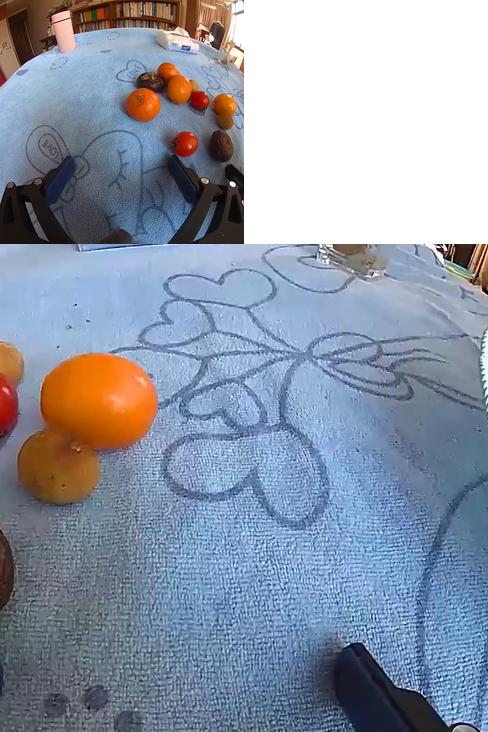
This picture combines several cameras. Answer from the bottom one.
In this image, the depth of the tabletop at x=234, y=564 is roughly 125 millimetres.
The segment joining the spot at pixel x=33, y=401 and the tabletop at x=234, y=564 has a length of 115 millimetres.
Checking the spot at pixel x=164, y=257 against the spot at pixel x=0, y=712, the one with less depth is the spot at pixel x=0, y=712.
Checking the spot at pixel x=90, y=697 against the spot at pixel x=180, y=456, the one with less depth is the spot at pixel x=90, y=697.
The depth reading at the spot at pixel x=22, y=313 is 211 millimetres.
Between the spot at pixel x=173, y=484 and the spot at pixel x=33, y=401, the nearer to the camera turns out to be the spot at pixel x=173, y=484.
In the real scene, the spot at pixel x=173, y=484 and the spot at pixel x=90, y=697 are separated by 76 millimetres, point to point.
